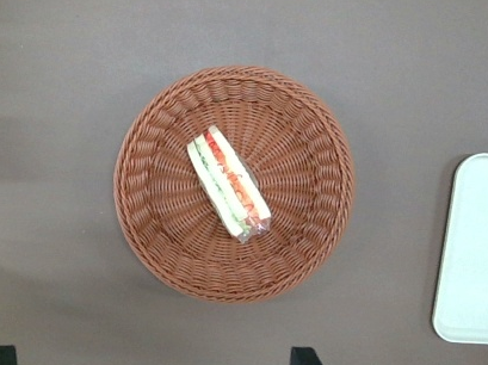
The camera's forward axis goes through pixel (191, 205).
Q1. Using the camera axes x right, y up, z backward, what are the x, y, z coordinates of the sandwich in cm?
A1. (4.1, 2.4, -53.0)

